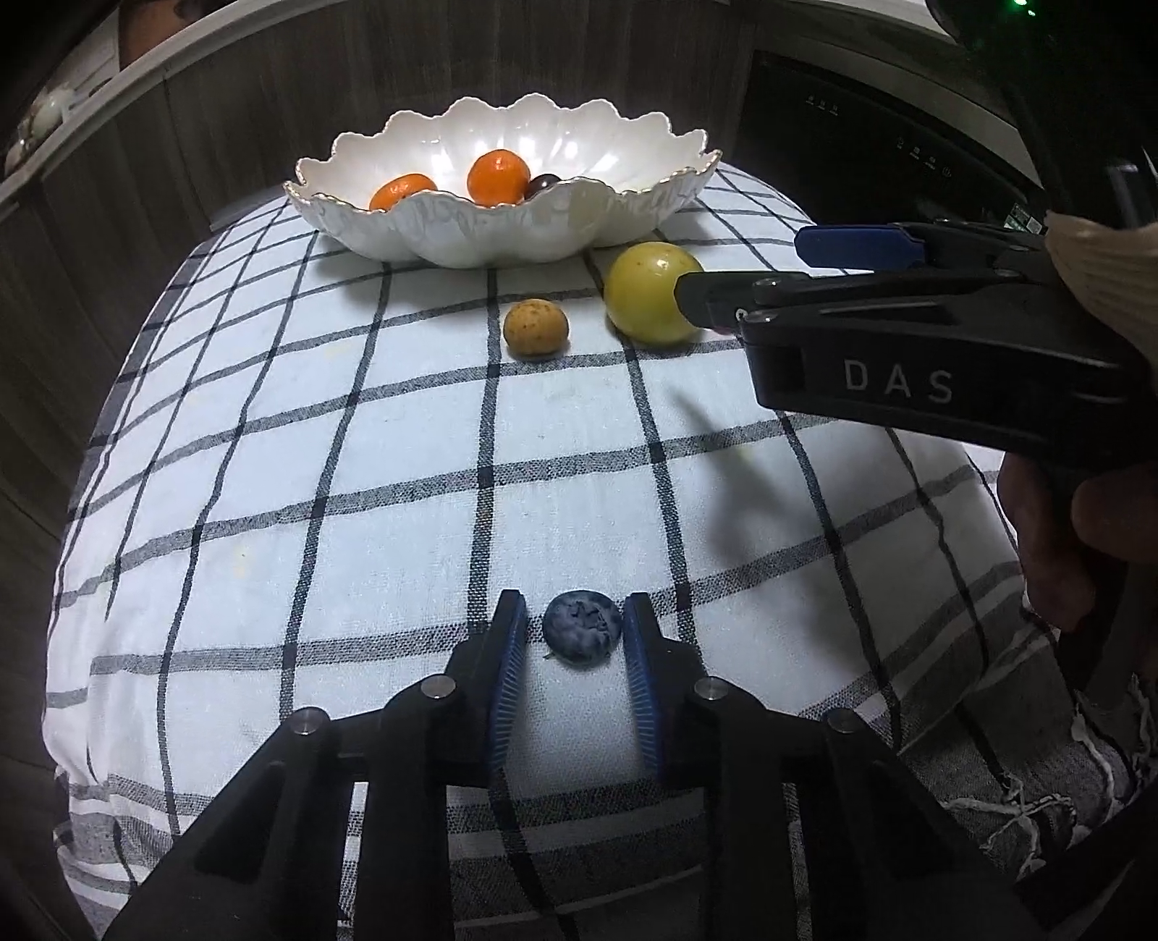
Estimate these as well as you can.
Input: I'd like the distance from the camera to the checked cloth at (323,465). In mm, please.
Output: About 153 mm from the camera.
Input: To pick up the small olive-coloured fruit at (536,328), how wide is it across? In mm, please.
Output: Best guess: 27 mm.
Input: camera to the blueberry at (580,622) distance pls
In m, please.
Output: Looks like 0.114 m.
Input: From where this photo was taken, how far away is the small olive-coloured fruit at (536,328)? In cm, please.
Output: Close to 17.1 cm.
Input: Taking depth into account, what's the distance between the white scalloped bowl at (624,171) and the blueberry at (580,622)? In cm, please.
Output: Looks like 33.9 cm.
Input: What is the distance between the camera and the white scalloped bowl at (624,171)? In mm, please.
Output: 286 mm.
